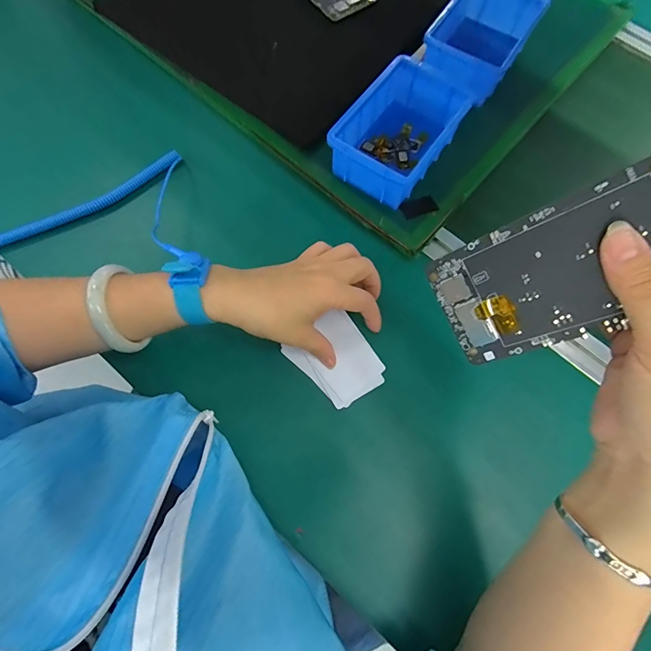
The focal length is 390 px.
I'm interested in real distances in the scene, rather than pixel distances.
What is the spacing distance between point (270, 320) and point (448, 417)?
25.7 centimetres

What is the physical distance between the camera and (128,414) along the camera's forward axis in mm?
290

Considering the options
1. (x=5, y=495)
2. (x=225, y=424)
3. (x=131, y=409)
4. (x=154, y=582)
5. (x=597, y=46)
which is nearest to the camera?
(x=154, y=582)

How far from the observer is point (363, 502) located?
449mm

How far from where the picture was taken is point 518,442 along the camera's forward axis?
402 mm

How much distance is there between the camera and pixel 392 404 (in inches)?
18.94

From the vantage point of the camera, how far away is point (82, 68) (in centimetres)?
69.2

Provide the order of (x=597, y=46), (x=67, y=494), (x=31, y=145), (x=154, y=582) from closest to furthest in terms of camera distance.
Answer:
(x=154, y=582) → (x=67, y=494) → (x=597, y=46) → (x=31, y=145)

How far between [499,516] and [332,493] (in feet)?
0.609

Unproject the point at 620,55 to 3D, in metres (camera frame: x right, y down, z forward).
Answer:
(0.404, -0.371, 0.531)

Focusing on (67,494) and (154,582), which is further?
(67,494)

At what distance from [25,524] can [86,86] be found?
80.9 cm

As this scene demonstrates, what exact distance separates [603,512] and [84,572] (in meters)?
0.266

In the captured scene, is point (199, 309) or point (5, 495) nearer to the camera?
point (5, 495)

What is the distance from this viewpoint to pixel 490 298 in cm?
22.8

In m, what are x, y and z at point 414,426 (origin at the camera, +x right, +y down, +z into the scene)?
(0.107, 0.121, 0.464)

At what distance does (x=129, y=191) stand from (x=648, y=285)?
46.9 centimetres

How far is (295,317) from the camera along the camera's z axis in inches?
12.69

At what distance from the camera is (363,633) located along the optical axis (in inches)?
17.88

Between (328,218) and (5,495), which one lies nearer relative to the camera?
(5,495)

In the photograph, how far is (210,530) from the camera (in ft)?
0.817

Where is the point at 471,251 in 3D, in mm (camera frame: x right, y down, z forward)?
(86, -43, 226)

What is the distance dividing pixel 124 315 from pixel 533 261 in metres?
0.285
